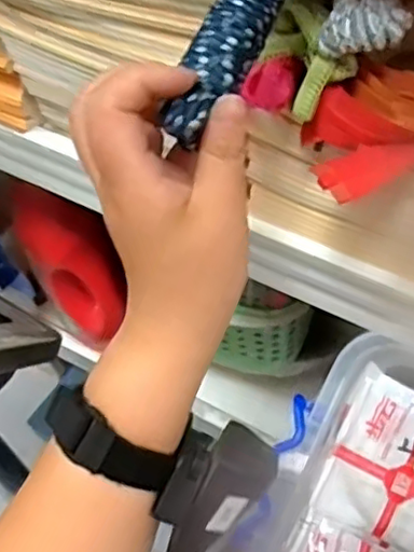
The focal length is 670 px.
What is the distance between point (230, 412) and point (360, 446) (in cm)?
42.6

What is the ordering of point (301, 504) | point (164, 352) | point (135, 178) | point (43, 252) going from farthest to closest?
point (43, 252) → point (301, 504) → point (164, 352) → point (135, 178)

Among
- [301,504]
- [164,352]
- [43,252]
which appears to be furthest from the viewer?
[43,252]

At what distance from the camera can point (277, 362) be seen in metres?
0.806

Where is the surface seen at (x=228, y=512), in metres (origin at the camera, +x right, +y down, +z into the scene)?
(0.011, 0.114, 0.329)

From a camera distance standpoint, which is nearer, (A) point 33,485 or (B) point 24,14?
(A) point 33,485

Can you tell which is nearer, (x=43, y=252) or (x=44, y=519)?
(x=44, y=519)

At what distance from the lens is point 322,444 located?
460 mm

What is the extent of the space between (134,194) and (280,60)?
130mm

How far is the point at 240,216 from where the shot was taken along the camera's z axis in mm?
306

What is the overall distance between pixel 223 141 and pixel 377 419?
0.263m

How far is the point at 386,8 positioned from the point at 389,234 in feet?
0.480

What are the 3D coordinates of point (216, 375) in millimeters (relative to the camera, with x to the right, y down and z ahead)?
(13, 129, 880)

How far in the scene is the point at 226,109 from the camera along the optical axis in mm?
298

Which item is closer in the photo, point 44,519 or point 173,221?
point 173,221

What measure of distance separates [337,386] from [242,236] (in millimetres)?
198

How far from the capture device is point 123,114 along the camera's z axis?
0.276 meters

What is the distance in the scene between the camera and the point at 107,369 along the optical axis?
327 mm

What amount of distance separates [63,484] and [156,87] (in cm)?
20.1

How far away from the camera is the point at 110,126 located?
276 millimetres

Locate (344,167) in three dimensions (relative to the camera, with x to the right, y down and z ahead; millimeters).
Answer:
(76, -60, 366)

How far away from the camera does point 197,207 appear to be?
0.297m

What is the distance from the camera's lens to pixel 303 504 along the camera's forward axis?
445 mm
